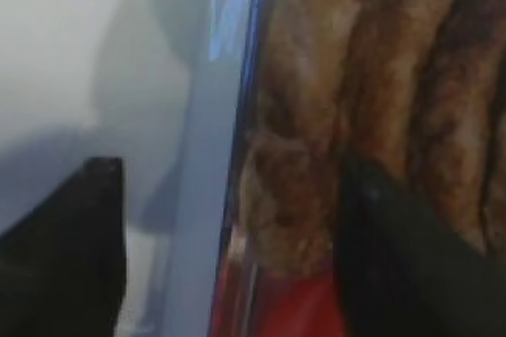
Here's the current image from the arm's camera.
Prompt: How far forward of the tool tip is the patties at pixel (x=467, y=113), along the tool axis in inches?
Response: Looks like 2.1 inches.

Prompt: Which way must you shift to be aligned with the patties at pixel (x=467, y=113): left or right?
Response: Looks like right.

